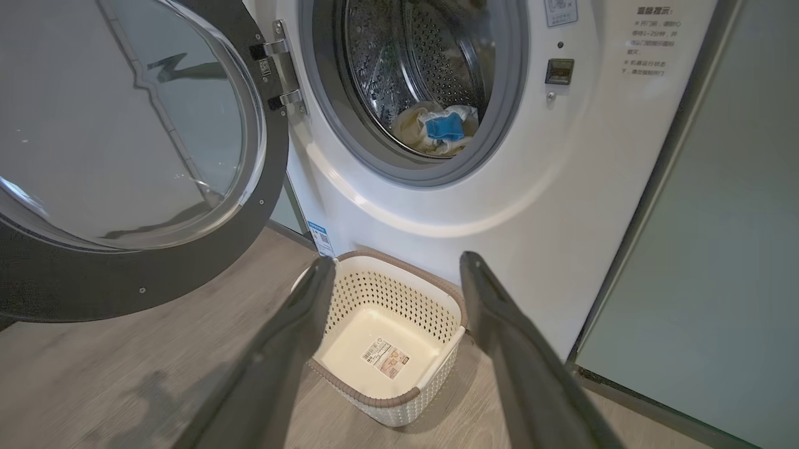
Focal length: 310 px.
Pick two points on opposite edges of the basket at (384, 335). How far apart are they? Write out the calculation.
True size ≈ 23.8 cm
Edge pixels: (354, 404), (415, 267)
Size in the image = √((415 − 354)² + (404 − 267)²) = 150 px
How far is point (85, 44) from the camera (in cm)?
31.8
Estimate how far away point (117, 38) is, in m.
0.334
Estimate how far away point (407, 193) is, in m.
0.484
